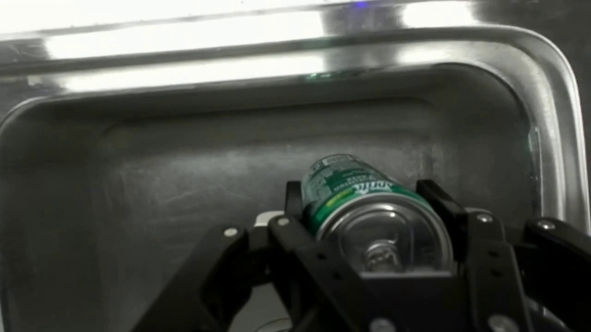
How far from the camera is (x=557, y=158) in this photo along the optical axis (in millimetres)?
204

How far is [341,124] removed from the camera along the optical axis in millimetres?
324

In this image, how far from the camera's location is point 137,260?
34.0 centimetres

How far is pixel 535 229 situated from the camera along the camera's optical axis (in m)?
0.116

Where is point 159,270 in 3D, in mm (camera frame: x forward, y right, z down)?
(341, -140, 106)

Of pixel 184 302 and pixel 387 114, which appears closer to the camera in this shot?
pixel 184 302

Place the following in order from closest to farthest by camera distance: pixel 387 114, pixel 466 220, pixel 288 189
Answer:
pixel 466 220, pixel 288 189, pixel 387 114

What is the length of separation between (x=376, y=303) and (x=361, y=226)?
5.8 cm

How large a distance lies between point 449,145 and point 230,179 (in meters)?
0.207

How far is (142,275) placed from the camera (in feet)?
1.120

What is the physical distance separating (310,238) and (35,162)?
239 mm

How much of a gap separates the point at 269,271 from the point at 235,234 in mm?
19

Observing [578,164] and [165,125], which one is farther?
[165,125]

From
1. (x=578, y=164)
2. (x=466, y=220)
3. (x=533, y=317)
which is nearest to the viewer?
(x=533, y=317)

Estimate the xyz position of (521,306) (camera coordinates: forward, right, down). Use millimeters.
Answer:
(76, 50, 31)

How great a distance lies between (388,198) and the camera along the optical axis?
0.436 feet

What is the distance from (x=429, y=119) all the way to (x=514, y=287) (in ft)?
0.818

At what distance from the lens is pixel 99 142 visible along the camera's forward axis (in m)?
0.323

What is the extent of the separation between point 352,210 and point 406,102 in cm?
21.2

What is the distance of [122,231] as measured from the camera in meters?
0.337

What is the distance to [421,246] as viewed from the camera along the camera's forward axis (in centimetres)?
13.6

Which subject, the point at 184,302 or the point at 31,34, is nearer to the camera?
the point at 184,302

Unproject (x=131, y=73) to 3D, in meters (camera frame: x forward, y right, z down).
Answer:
(0.203, -0.100, -0.056)
